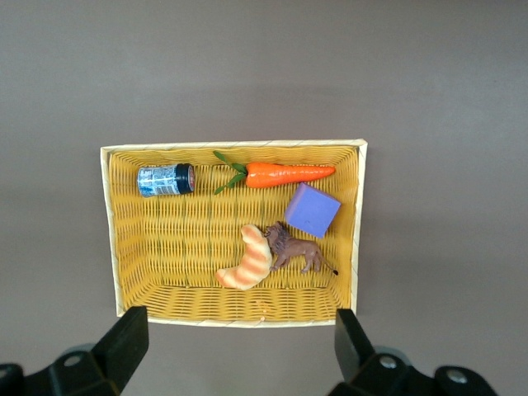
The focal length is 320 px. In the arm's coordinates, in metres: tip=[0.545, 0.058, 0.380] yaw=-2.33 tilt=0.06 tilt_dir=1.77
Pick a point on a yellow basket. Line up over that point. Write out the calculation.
Yellow basket: at (233, 148)
Going straight down, the gripper lands at: (264, 198)
Offset right in the image ~ -0.044 m
Offset up in the image ~ 0.084 m
Image right, in the arm's axes = (cos(yaw), sin(yaw)) = (cos(-2.33), sin(-2.33)) = (-0.688, -0.725)
Image up, in the arm's axes = (-sin(yaw), cos(yaw)) = (0.725, -0.688)
Move = offset right * image right + offset up * image up = -0.044 * (-0.688, -0.725) + 0.084 * (0.725, -0.688) = (0.091, -0.026) m
Target = tip + move = (0.545, 0.058) + (0.091, -0.026) = (0.636, 0.032) m
Length of the move = sqrt(0.091**2 + (-0.026)**2) = 0.095 m
Lined up to begin with (within 0.02 m)? 0.095 >= 0.02, so no
